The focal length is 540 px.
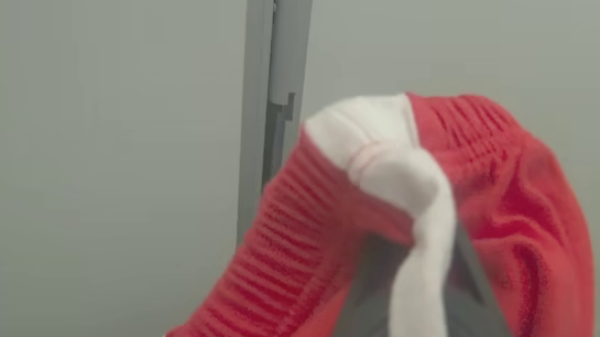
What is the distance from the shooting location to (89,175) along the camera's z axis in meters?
0.608

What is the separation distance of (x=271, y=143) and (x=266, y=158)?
0.059ft

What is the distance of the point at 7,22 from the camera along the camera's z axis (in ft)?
1.699

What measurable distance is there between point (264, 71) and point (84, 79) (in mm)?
178

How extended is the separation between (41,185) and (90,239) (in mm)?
81

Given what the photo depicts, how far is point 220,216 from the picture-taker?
0.697 meters

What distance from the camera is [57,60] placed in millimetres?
547

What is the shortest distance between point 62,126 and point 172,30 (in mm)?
136

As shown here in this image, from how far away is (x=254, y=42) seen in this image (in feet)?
2.033

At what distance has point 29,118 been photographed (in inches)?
22.04

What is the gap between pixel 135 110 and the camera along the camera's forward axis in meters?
0.598

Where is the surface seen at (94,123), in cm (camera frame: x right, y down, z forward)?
(-19.4, -4.4, 58.6)

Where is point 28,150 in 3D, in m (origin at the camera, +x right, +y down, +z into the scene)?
(-0.246, -0.018, 0.571)

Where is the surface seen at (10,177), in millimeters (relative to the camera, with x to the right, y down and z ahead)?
(-262, 8, 576)

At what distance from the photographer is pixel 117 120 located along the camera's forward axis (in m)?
0.595

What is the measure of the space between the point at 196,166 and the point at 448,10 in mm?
370

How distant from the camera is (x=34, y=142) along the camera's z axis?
1.873ft
